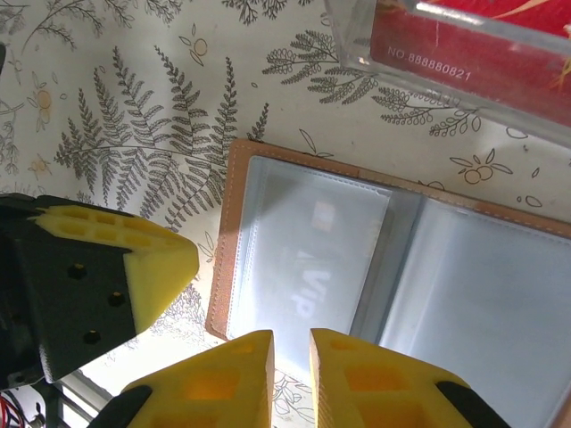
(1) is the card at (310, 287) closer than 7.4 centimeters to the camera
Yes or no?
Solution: No
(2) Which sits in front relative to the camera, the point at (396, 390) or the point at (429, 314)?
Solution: Going with the point at (396, 390).
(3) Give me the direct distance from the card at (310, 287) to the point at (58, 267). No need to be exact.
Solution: Close to 9 centimeters.
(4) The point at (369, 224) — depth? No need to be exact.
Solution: Around 13 centimeters.
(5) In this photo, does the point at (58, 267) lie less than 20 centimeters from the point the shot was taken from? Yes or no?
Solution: Yes
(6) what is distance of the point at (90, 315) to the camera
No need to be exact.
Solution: The camera is 13 centimeters from the point at (90, 315).
